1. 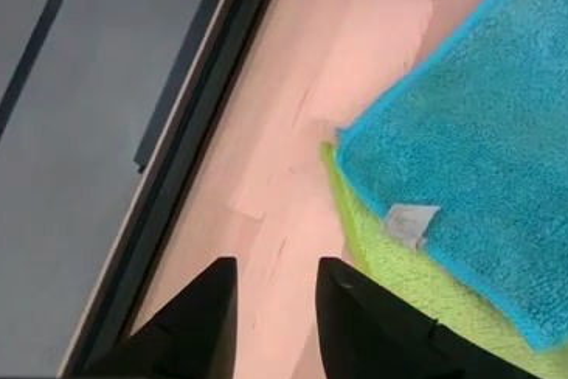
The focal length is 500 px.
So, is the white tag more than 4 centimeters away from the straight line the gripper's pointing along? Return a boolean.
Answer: True
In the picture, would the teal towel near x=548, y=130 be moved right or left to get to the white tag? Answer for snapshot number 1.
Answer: Left
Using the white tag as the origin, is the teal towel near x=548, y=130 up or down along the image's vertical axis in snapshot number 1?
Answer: Up
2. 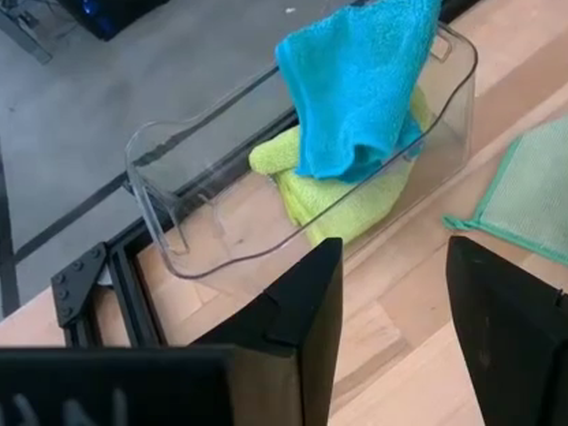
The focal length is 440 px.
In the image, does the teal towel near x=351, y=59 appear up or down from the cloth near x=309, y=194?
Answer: Up
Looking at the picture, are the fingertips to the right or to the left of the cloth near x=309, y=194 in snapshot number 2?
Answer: Right
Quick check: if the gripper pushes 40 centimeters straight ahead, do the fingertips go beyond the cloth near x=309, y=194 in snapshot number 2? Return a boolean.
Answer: True
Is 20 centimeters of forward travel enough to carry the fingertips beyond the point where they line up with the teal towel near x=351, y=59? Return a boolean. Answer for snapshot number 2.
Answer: False
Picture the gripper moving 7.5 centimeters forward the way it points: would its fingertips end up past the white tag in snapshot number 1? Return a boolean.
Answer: False
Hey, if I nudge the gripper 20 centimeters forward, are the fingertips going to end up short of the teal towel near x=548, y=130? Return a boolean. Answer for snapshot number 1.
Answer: False
